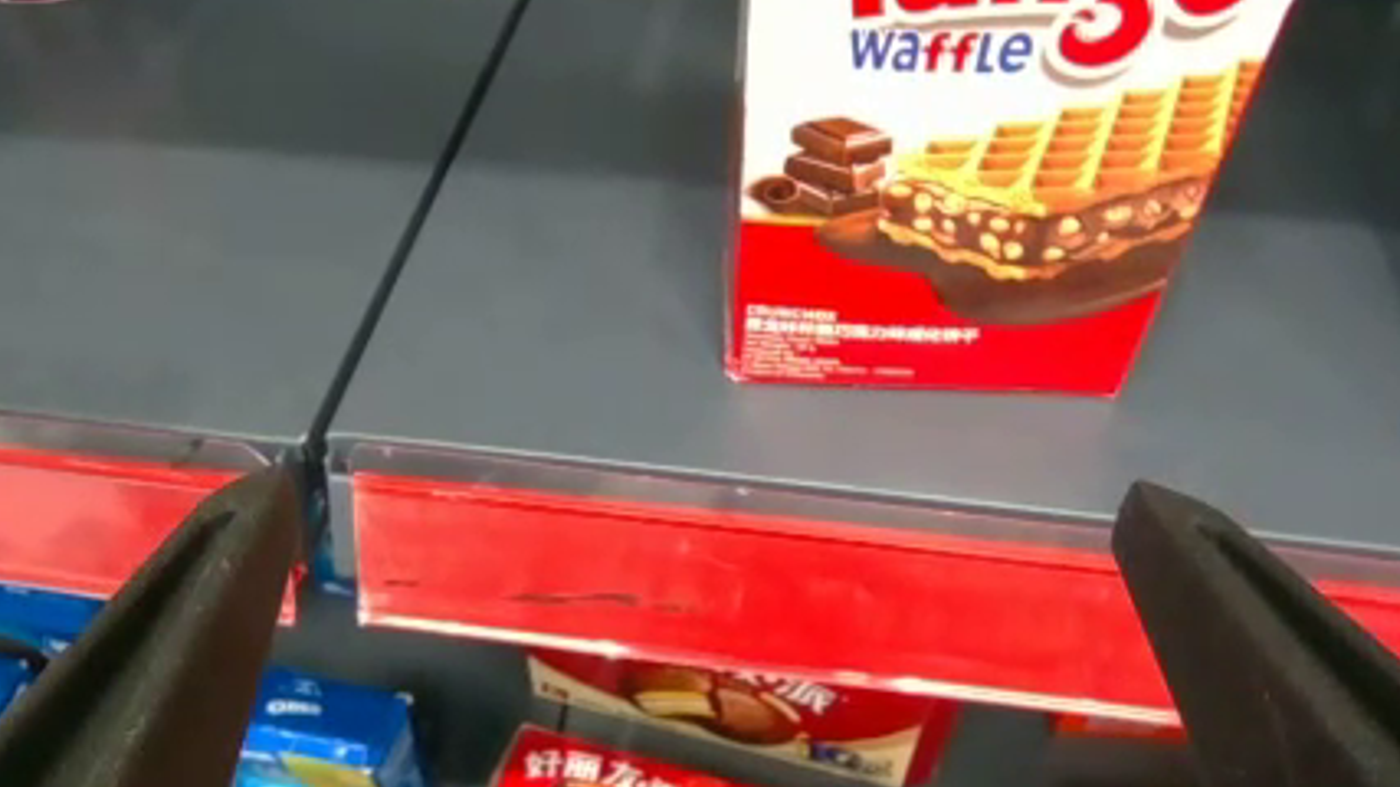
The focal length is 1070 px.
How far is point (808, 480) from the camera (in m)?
0.25
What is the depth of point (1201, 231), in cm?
30.5
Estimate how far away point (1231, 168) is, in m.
0.32
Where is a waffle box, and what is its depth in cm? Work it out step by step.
Position in the image: (995, 93)
Edges: (738, 157), (1213, 173)
Size in the image = sqrt((1213 - 738)^2 + (173 - 157)^2) = 475 px
True size ≈ 9.7 cm
Depth = focal length * true size / size in the image = 1070 * 9.7 / 475 = 21.9 cm
